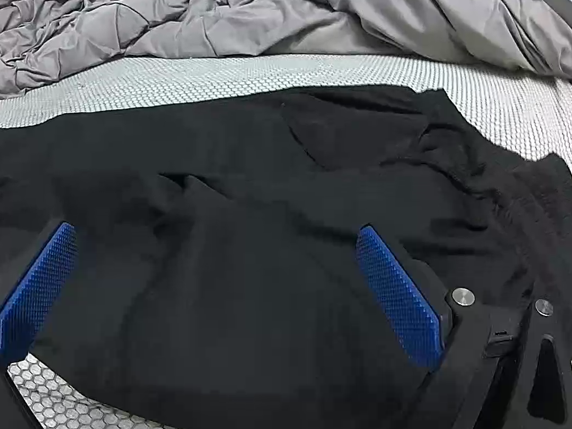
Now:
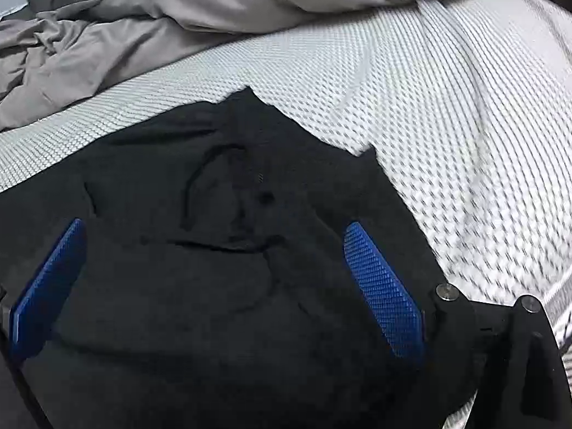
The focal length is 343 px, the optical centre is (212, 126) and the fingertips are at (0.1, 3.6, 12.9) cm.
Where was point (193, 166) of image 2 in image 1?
[405, 131]
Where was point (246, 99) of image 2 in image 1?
[441, 98]
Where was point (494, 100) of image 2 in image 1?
out of view
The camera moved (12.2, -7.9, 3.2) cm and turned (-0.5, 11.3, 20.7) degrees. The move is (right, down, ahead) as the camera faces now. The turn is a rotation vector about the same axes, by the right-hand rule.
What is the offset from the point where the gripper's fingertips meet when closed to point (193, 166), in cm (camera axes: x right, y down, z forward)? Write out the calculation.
Match in image 1: (405, 131)
Lens distortion: too large to triangulate
Depth ≈ 27.6 cm
Right of the camera = (x - centre x) × depth / focal length = (193 - 212) × 27.6 / 343 = -1.5 cm
Down from the camera = (y - centre y) × depth / focal length = (166 - 126) × 27.6 / 343 = 3.2 cm
From the fingertips = (right, down, depth) - fingertips = (-1.5, 3.2, 27.6) - (0.1, 3.6, 12.9) = (-1.6, -0.4, 14.7) cm
If I closed now, would that point be between the fingertips? no
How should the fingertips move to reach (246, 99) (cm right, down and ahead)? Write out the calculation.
Match in image 1: (441, 98)
Lens distortion: too large to triangulate
Depth ≈ 32.4 cm
Right of the camera = (x - centre x) × depth / focal length = (246 - 212) × 32.4 / 343 = 3.2 cm
Down from the camera = (y - centre y) × depth / focal length = (99 - 126) × 32.4 / 343 = -2.6 cm
From the fingertips = (right, down, depth) - fingertips = (3.2, -2.6, 32.4) - (0.1, 3.6, 12.9) = (3.1, -6.2, 19.5) cm
If I closed now, would that point be between the fingertips? no
